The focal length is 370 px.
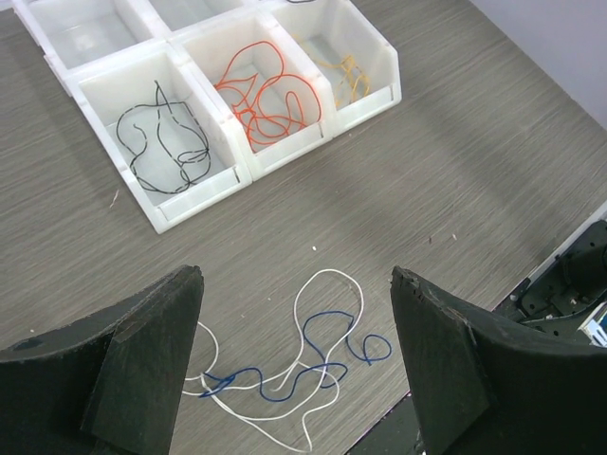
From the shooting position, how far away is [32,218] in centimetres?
40.9

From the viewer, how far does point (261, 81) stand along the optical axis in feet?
1.682

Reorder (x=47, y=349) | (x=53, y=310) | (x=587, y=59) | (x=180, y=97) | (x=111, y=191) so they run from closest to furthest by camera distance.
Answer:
(x=47, y=349) → (x=53, y=310) → (x=111, y=191) → (x=180, y=97) → (x=587, y=59)

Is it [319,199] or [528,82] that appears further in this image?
[528,82]

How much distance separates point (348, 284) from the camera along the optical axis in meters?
0.437

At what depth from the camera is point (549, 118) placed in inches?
22.90

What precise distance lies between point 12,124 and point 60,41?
0.440 ft

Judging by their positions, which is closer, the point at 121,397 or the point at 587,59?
the point at 121,397

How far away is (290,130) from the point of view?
1.623 feet

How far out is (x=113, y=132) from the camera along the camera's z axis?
45.4cm

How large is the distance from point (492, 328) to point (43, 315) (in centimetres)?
43.2

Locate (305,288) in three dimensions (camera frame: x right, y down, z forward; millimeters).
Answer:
(2, 68, 428)

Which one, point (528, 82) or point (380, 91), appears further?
point (528, 82)

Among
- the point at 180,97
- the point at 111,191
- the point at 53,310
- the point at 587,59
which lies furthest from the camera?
the point at 587,59

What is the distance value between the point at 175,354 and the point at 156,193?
0.356m

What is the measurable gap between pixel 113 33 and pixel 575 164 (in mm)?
696

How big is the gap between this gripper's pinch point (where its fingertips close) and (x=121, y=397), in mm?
79

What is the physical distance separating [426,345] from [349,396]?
1.046ft

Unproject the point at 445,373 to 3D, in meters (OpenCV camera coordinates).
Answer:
(0.036, 0.037, 0.095)

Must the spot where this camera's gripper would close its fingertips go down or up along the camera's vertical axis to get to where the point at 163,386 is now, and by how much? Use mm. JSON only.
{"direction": "down", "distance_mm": 27}

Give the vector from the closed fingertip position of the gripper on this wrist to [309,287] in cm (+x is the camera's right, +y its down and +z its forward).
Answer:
(0.9, 4.9, 28.0)

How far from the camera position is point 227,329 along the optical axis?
0.399 m

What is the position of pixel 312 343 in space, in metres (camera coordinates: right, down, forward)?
(0.009, 0.125, 0.407)

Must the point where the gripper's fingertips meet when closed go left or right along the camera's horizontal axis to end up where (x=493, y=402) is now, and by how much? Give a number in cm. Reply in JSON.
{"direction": "right", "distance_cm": 4.0}

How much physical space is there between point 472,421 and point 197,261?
37.5 cm

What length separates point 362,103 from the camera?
0.479 meters

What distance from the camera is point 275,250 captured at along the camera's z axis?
1.437ft
